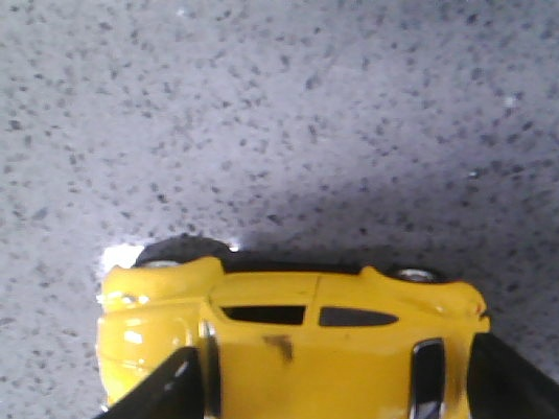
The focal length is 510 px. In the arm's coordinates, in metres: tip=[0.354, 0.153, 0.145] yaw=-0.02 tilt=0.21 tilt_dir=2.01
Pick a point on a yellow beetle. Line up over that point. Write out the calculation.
Yellow beetle: at (332, 368)
Going straight down, the gripper lands at: (344, 379)
Gap right in the image ≈ -0.001 m
Gap up in the image ≈ 0.005 m
Image right, in the arm's axes = (cos(yaw), sin(yaw)) = (cos(-0.02), sin(-0.02)) = (1.000, -0.020)
Image up, in the arm's axes = (-sin(yaw), cos(yaw)) = (0.020, 1.000)
Move = gap right × image right + gap up × image up = -0.001 × (1.000, -0.020) + 0.005 × (0.020, 1.000) = (-0.001, 0.005) m
Target = tip + move = (0.354, 0.153) + (-0.001, 0.005) = (0.353, 0.158) m
Length of the move = √((-0.001)² + 0.005²) = 0.005 m
Already lined up (within 0.02 m)? 0.005 < 0.02, so yes
